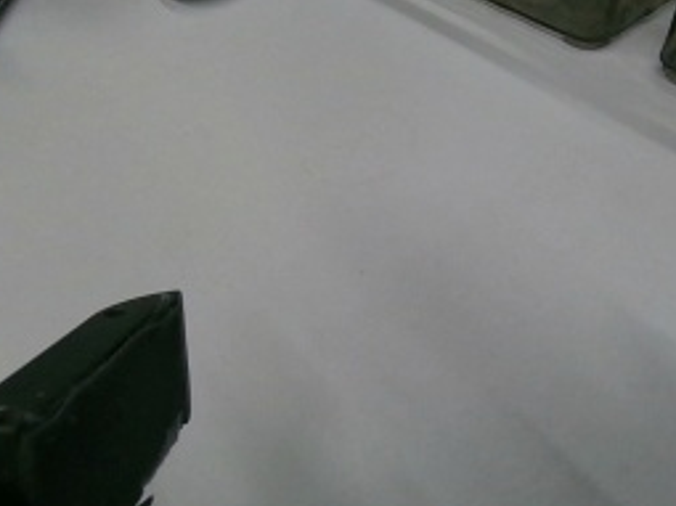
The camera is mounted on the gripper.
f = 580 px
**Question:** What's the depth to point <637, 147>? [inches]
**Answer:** around 6.9 inches

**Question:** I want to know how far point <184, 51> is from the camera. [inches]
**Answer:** around 9.6 inches

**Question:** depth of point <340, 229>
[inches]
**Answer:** around 6.7 inches

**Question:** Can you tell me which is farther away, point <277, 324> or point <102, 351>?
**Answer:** point <277, 324>

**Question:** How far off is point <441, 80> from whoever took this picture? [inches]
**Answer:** around 8.2 inches

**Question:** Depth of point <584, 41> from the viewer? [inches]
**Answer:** around 8.3 inches

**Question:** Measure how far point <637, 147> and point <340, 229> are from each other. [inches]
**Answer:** around 3.9 inches

